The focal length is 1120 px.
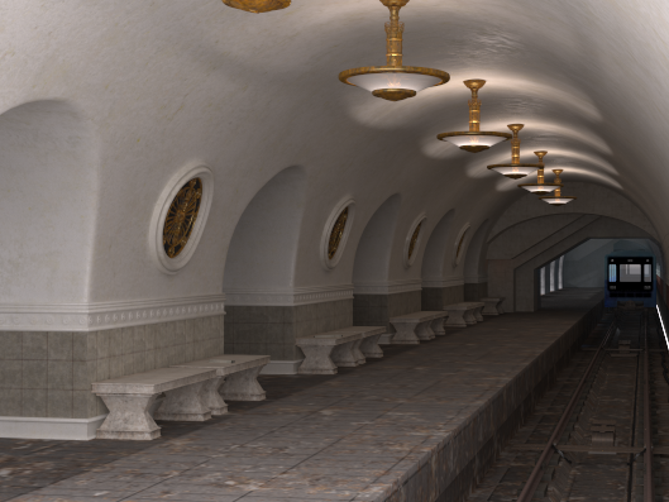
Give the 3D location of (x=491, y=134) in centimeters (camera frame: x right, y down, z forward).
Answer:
(202, -150, 1431)

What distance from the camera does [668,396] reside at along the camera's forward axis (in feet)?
70.4

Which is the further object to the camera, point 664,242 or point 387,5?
point 664,242

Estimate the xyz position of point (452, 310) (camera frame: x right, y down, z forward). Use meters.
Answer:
(2.91, 1.47, 27.67)

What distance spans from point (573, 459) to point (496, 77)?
534 centimetres

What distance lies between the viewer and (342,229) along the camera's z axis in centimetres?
1798

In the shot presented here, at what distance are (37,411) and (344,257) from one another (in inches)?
345

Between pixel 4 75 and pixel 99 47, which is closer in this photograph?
pixel 4 75

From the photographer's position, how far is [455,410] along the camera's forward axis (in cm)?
1206

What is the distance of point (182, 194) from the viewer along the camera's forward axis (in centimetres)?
1179

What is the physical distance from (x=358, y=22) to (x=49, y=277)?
3.78m

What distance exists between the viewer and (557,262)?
63051mm

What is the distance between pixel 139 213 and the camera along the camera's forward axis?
435 inches

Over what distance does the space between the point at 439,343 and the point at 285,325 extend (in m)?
6.54

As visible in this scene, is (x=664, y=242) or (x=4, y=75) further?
(x=664, y=242)

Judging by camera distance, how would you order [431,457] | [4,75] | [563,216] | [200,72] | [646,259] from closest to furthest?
[4,75]
[431,457]
[200,72]
[563,216]
[646,259]

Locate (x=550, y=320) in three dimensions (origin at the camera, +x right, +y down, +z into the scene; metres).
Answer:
(5.92, 1.91, 30.37)

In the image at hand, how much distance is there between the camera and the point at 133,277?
1119cm

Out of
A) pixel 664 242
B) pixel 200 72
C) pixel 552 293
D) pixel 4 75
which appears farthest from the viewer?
pixel 552 293

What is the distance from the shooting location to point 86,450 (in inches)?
383

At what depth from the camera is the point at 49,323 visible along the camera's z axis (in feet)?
34.2

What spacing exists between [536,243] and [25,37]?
27953mm

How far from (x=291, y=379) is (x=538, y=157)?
11.9 m
